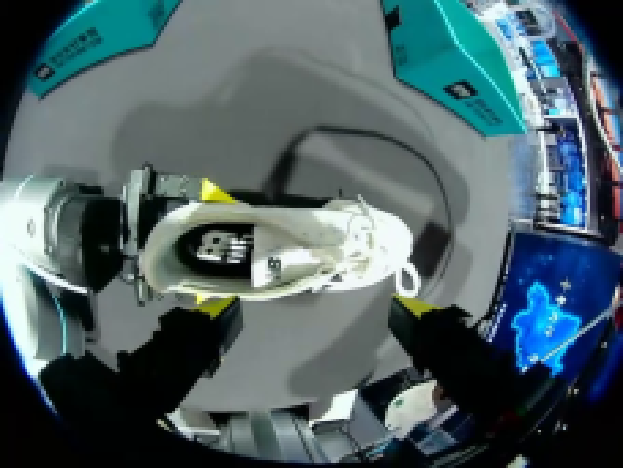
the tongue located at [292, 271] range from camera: 15.7 cm
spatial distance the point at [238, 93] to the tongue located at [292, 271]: 21.5 cm
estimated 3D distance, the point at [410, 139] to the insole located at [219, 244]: 31.5 cm
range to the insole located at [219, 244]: 18.1 cm
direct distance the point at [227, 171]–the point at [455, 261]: 47.2 cm
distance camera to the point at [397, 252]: 22.5 cm
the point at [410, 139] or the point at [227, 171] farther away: The point at [410, 139]
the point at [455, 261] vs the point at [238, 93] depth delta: 18.3 cm
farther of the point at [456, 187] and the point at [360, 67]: The point at [456, 187]
